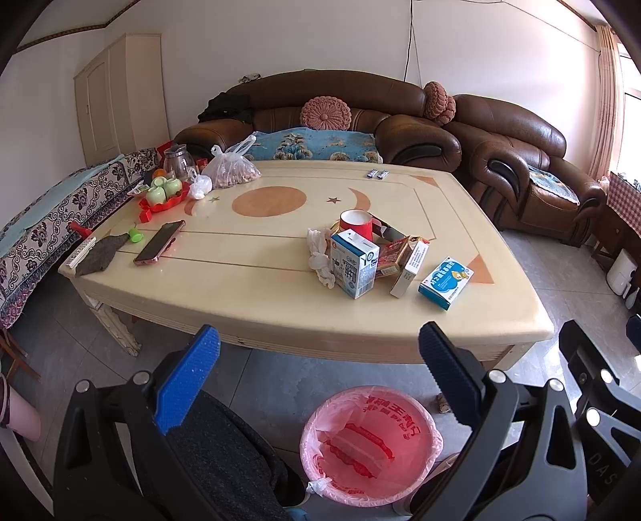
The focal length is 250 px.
does the camera sit more than 4 inches from the spot at (176, 387)
Answer yes or no. Answer: No
hey which is further back, the spot at (228, 81) or the spot at (156, 376) Answer: The spot at (228, 81)
What is the distance between the camera and the table seen at (248, 304)? Use inches. Answer: 14.7 inches
Which is at a greater distance from the camera, the spot at (246, 428) or the spot at (308, 414)? Answer: The spot at (308, 414)
So which is further, the spot at (468, 210) or the spot at (506, 229)? Answer: The spot at (506, 229)
Q: distance between the spot at (176, 387) and the spot at (156, 376)? Use inches. Answer: 0.3 inches
